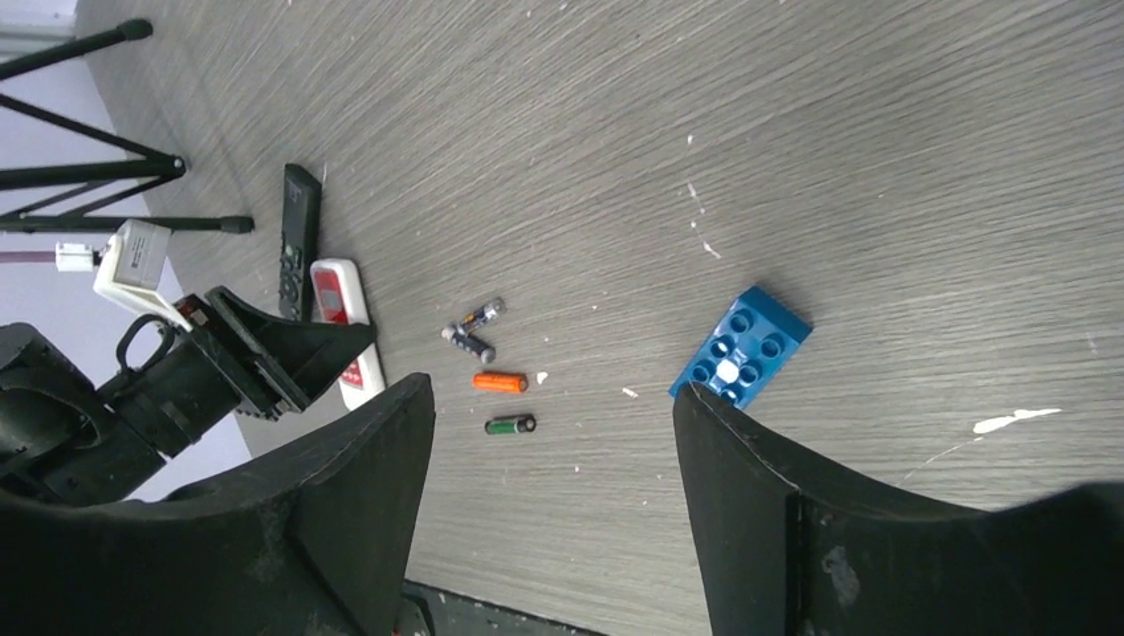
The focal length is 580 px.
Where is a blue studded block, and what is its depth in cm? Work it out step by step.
Position in the image: (758, 334)
Edge pixels: (709, 336), (768, 381)
Apparent size = √((768 - 709)² + (381 - 336)²) = 74 px
Real size ≈ 3.1 cm
Depth = focal length · real size / apparent size = 580 · 3.1 / 74 = 24.3 cm
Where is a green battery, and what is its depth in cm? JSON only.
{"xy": [509, 424], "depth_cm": 38.2}
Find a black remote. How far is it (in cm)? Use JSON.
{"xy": [302, 186], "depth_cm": 44.4}
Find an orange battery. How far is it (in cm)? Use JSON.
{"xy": [509, 383], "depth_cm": 36.9}
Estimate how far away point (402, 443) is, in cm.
11.7
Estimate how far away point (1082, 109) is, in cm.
17.3
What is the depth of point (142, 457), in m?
0.352
